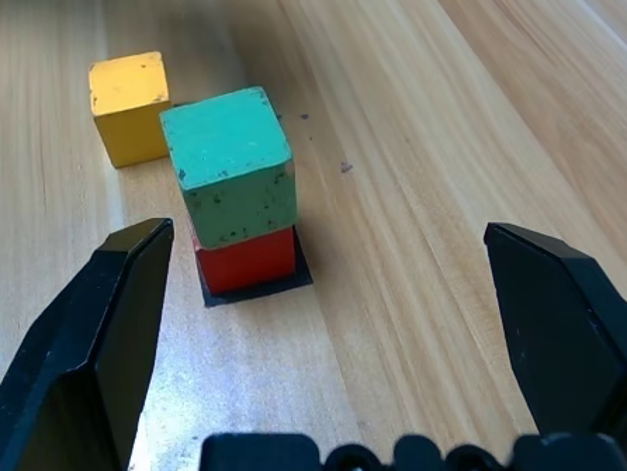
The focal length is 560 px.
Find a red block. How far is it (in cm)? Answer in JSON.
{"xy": [260, 259], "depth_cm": 23.5}
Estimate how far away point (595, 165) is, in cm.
27.7
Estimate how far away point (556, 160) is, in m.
0.281
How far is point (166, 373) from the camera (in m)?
0.227
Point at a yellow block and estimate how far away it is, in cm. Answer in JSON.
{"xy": [130, 93], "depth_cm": 27.2}
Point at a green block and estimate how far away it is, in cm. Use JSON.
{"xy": [229, 151], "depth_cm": 19.6}
